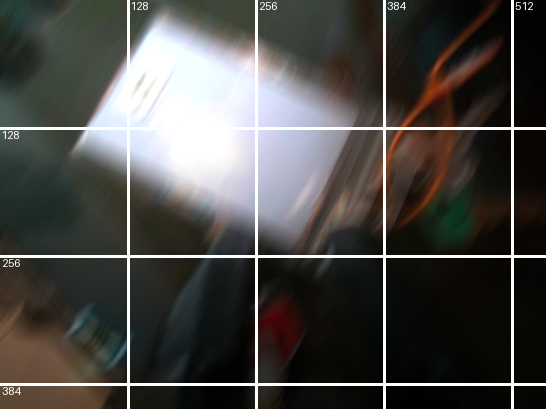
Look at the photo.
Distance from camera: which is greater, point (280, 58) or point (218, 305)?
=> point (280, 58)
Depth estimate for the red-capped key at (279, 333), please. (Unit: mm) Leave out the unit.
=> 127
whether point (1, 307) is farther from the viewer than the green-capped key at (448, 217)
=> yes
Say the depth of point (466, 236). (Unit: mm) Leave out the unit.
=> 138
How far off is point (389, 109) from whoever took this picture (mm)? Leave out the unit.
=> 138
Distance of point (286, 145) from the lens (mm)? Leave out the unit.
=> 127
